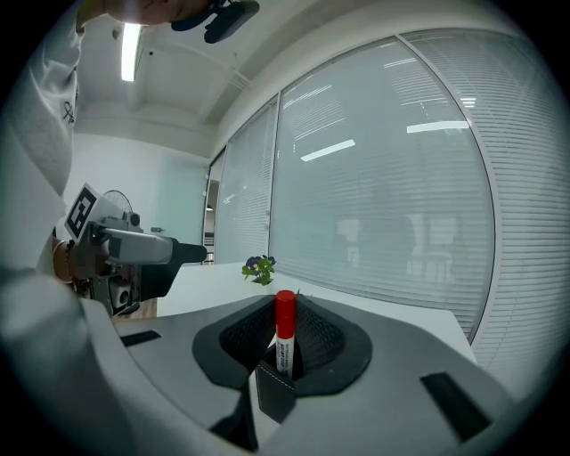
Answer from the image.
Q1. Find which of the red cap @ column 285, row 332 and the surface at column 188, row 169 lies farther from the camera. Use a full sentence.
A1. Depth comparison of the red cap @ column 285, row 332 and the surface at column 188, row 169: the farther is the surface at column 188, row 169.

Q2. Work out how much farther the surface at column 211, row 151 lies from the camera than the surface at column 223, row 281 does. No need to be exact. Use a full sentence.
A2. In this image, the surface at column 211, row 151 is behind the surface at column 223, row 281 by roughly 66 in.

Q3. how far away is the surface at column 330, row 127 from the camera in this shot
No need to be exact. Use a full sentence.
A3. In camera coordinates, the surface at column 330, row 127 has a depth of 24 in.

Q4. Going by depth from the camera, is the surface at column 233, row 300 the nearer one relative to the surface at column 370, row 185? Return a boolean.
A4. True

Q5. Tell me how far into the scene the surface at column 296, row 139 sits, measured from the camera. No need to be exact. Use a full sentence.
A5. Measured from the camera, the surface at column 296, row 139 is 30 in away.

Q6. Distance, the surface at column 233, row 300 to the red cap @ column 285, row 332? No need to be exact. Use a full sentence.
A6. In the real scene, the surface at column 233, row 300 and the red cap @ column 285, row 332 are separated by 15 in, point to point.

